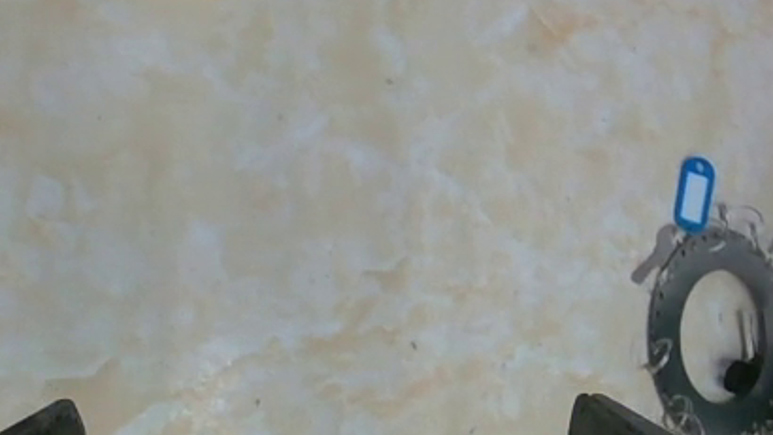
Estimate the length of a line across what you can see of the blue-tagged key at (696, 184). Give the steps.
Actual size ≈ 4.8 cm
Endpoints: (690, 230), (700, 157)
Apparent size = √((700 - 690)² + (230 - 157)²) = 74 px
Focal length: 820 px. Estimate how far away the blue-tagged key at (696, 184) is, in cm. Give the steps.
Distance = focal length · actual size / apparent size = 820 · 4.8 / 74 = 53.2 cm
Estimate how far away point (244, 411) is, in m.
0.344
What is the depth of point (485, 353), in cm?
41.7
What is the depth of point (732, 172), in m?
0.534
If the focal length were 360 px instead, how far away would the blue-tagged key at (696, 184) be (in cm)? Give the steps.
Distance = focal length · actual size / apparent size = 360 · 4.8 / 74 = 23.4 cm
